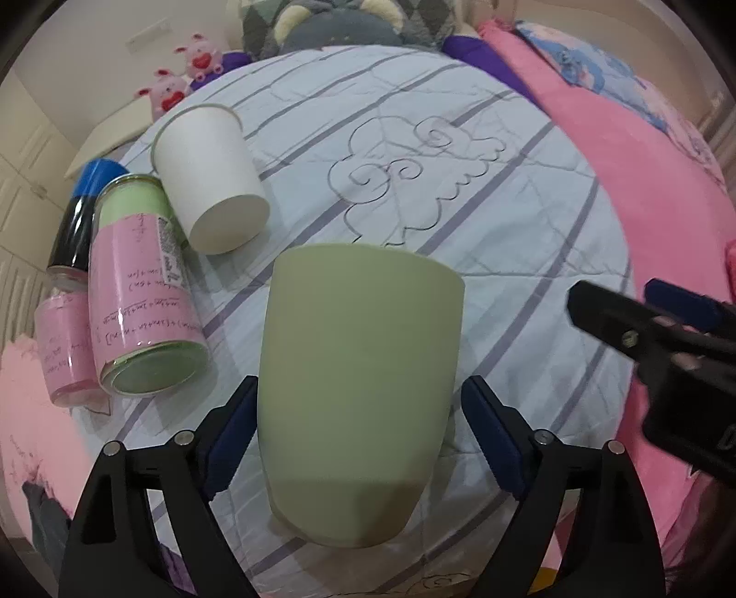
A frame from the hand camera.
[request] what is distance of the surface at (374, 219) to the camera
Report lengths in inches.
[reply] Its depth is about 6.7 inches.
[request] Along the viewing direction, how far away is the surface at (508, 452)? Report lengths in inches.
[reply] Looks like 2.7 inches.
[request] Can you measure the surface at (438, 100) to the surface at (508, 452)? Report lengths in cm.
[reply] Close to 26.8 centimetres.
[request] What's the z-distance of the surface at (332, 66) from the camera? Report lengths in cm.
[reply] I'd estimate 23.7 centimetres.
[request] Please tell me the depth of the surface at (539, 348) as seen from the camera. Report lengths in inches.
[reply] I'd say 5.4 inches.
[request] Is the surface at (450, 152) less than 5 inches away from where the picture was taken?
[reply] nope
